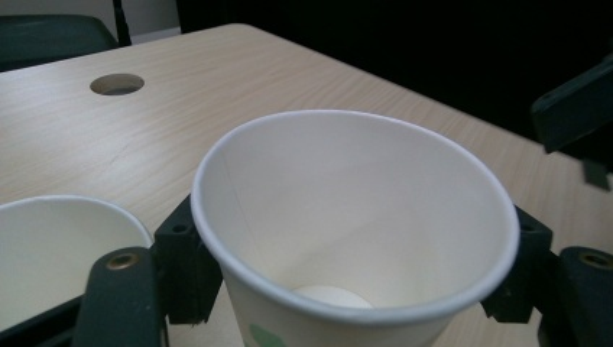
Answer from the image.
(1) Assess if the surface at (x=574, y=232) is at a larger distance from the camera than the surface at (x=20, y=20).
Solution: no
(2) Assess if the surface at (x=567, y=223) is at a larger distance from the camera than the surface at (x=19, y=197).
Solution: yes
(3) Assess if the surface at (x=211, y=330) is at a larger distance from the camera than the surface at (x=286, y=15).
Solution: no
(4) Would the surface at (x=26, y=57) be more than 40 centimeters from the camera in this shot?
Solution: yes
